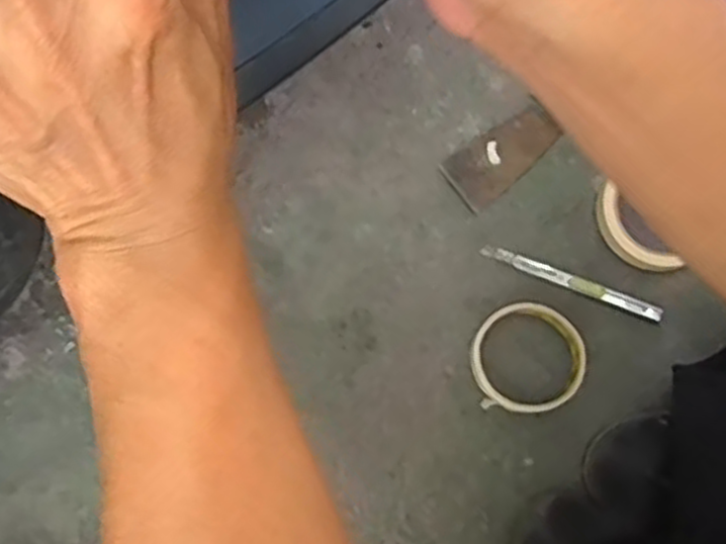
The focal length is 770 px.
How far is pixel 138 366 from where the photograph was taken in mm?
238

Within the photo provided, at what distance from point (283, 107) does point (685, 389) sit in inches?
15.37

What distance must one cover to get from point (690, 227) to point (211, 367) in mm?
172

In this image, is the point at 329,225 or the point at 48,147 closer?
the point at 48,147

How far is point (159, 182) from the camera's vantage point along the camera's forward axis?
237mm

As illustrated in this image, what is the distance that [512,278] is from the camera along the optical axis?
628 mm

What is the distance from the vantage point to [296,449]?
0.256m

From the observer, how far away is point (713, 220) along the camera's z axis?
266 mm

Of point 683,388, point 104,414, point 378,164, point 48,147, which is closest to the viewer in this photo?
point 48,147

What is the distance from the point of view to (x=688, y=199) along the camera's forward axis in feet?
0.863

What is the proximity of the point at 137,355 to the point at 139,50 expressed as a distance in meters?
0.092

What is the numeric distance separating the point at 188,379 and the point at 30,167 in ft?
0.257

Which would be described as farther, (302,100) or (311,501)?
(302,100)

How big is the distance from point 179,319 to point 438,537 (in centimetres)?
40.7

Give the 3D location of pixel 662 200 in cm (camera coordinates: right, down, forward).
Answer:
(10.5, -2.5, 26.9)

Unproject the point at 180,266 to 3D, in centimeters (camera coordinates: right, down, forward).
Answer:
(-5.7, -0.2, 24.2)

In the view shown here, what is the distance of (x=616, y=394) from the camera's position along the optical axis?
0.615m

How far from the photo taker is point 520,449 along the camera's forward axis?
60.0cm

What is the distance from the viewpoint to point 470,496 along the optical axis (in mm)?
589

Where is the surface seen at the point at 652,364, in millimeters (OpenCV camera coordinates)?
(228, 73, 607)

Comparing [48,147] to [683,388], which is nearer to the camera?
[48,147]

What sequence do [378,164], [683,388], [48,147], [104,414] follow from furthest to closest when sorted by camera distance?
1. [378,164]
2. [683,388]
3. [104,414]
4. [48,147]

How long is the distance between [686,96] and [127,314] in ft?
0.604
